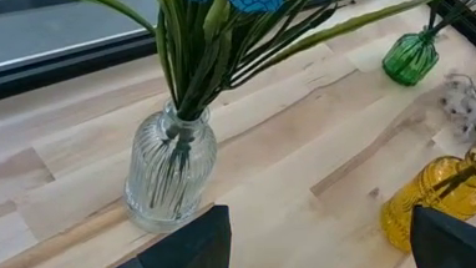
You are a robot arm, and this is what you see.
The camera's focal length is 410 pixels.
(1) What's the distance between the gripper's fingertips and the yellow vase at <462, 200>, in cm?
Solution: 29.7 cm.
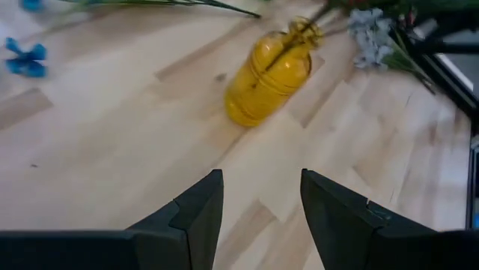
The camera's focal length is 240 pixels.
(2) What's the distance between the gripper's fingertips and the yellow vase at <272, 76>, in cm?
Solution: 14.2 cm.
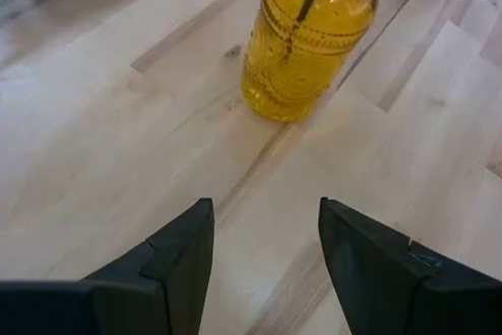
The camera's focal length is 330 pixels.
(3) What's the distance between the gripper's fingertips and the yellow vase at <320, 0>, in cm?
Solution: 11.8 cm.
